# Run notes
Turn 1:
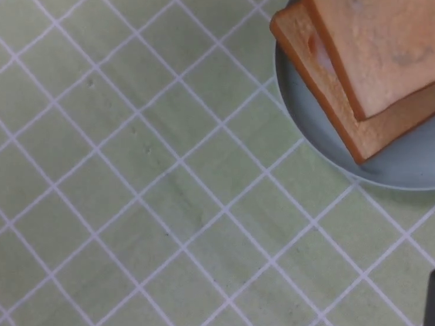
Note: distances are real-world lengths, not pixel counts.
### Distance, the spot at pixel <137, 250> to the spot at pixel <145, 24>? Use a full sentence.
The distance separating the spot at pixel <137, 250> and the spot at pixel <145, 24> is roughly 16.9 cm.

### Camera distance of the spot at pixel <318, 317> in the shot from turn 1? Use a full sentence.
Seen from the camera, the spot at pixel <318, 317> in the shot from turn 1 lies at a depth of 34.5 cm.

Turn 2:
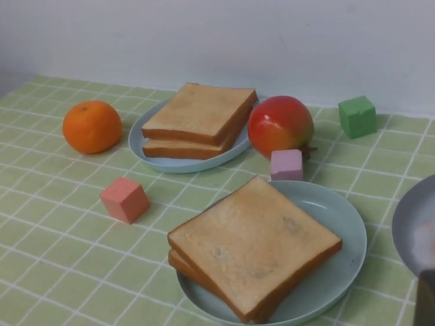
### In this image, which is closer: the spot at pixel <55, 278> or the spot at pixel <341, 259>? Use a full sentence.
For the spot at pixel <55, 278> versus the spot at pixel <341, 259>, closer to the camera is the spot at pixel <341, 259>.

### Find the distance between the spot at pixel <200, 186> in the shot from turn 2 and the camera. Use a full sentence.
The spot at pixel <200, 186> in the shot from turn 2 is at a depth of 63.9 cm.

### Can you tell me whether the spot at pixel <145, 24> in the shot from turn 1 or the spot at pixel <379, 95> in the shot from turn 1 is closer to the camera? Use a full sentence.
The nearer to the camera, of the spot at pixel <145, 24> in the shot from turn 1 and the spot at pixel <379, 95> in the shot from turn 1, is the spot at pixel <379, 95> in the shot from turn 1.

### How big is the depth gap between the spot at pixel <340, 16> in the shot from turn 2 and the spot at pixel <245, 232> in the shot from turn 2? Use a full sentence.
With the spot at pixel <245, 232> in the shot from turn 2 set to zero depth, the spot at pixel <340, 16> in the shot from turn 2 sits at 14.0 cm.

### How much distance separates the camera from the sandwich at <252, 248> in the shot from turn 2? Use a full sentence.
The camera is separated from the sandwich at <252, 248> in the shot from turn 2 by 47.4 cm.

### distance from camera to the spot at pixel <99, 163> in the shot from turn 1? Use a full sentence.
The camera is separated from the spot at pixel <99, 163> in the shot from turn 1 by 38.8 cm.

